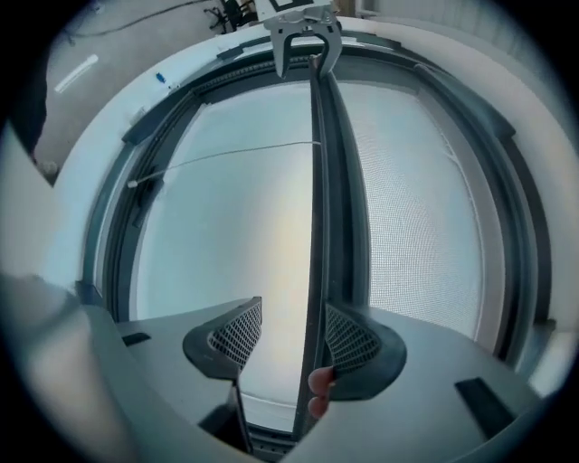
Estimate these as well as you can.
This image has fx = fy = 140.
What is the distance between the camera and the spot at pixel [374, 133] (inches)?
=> 7.7 inches.
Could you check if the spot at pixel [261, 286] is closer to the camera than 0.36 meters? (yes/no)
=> Yes.
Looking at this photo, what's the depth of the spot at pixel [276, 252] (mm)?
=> 186 millimeters.
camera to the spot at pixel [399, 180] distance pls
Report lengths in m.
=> 0.188 meters.
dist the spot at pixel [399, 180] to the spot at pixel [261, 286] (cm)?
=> 27.5 centimeters.
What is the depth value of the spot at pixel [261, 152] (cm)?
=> 23.6 centimeters.
